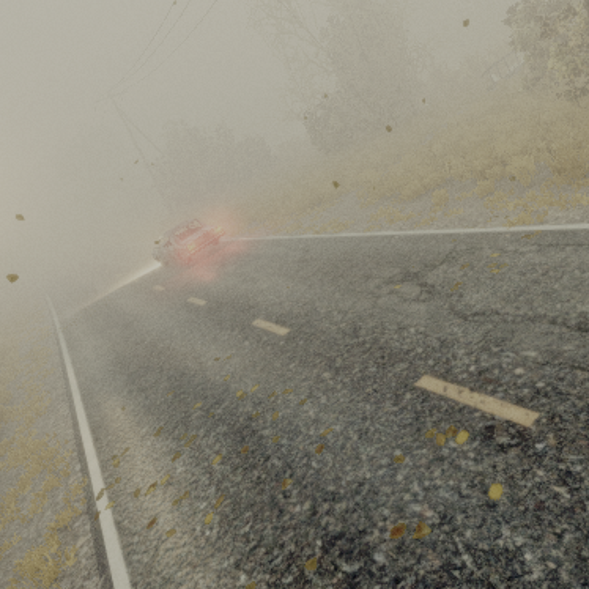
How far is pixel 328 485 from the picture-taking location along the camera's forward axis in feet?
17.2

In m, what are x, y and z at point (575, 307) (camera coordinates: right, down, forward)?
(3.10, 0.11, 5.56)

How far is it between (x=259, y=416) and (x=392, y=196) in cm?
943

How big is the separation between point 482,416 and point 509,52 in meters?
25.6

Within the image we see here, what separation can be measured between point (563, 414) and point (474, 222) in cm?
591

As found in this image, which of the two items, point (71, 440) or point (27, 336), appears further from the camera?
point (27, 336)

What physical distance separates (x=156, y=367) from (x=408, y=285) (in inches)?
227

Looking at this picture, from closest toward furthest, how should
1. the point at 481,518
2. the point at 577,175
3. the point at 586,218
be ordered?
the point at 481,518, the point at 586,218, the point at 577,175

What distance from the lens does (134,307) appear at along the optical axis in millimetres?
17599

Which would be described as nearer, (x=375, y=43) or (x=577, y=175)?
(x=577, y=175)

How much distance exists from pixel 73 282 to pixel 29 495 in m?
29.7

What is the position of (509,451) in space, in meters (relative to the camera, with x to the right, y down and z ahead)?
(1.81, 1.27, 4.42)

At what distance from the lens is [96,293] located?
25389 mm

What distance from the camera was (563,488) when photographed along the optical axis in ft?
12.8

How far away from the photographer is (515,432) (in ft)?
14.9

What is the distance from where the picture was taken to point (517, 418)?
4.67m

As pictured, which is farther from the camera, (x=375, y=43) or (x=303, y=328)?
(x=375, y=43)

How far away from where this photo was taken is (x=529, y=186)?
9.92m

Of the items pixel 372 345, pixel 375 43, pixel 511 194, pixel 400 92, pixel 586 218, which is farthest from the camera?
pixel 400 92

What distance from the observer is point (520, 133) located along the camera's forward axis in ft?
41.0

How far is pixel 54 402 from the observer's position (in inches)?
533

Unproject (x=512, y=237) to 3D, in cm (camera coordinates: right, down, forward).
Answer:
(352, -97, 798)
